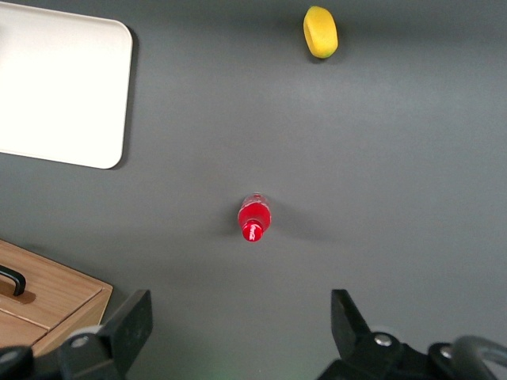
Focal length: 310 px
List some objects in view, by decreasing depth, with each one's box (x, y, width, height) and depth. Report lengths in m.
1. white tray: [0, 2, 132, 167]; 0.557 m
2. wooden drawer box: [0, 241, 112, 114]; 0.509 m
3. yellow mango: [303, 6, 35, 53]; 0.491 m
4. red bottle: [238, 193, 33, 49]; 0.439 m

